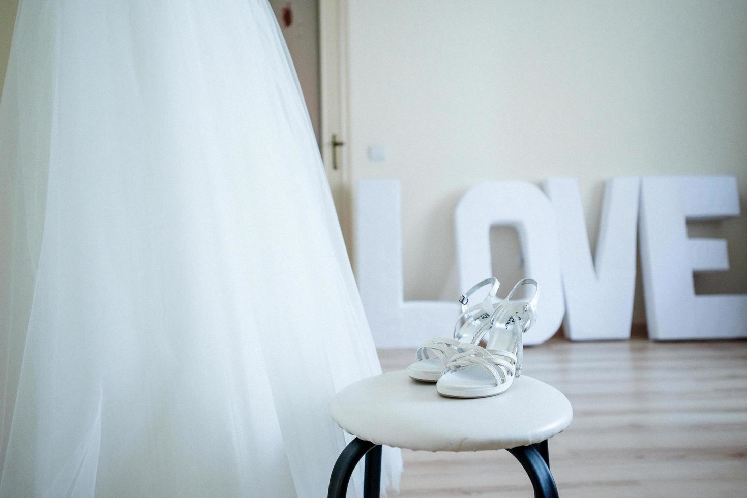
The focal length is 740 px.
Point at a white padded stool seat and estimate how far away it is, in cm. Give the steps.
Pixel: (449, 417)
Edges: (330, 410), (570, 417)
Size in the image = √((570 − 330)² + (417 − 410)²) = 240 px
True size ≈ 30.8 cm
Depth = focal length × true size / size in the image = 740 × 30.8 / 240 = 95.0 cm
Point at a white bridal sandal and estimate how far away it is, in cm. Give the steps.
Pixel: (496, 354)
Edges: (457, 396), (538, 287)
Size in the image = √((538 − 457)² + (396 − 287)²) = 136 px
True size ≈ 20.0 cm
Depth = focal length × true size / size in the image = 740 × 20.0 / 136 = 108.8 cm
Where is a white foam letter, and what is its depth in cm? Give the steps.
Pixel: (609, 263)
Edges: (600, 338), (606, 183)
Size in the image = √((606 − 600)² + (338 − 183)²) = 155 px
True size ≈ 67.5 cm
Depth = focal length × true size / size in the image = 740 × 67.5 / 155 = 322.3 cm
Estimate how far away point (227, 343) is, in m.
1.08
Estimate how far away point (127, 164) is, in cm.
108.9
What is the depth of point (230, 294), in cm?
108.8
